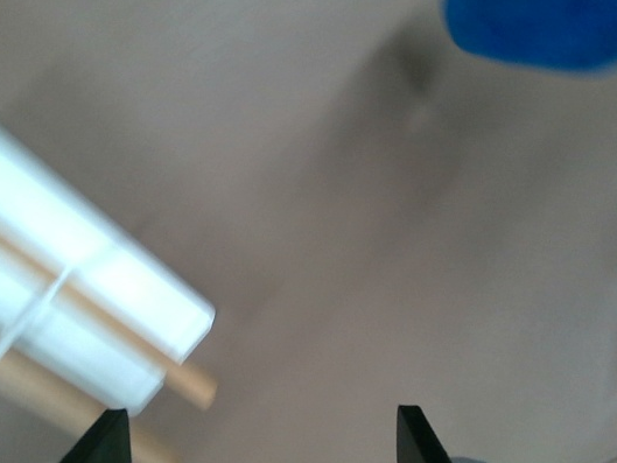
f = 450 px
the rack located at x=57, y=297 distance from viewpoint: 24.2 cm
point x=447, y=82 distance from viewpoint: 45.1 cm
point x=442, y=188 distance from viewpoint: 46.3 cm
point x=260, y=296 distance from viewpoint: 40.6 cm
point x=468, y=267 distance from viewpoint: 48.5 cm
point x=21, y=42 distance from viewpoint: 32.1 cm
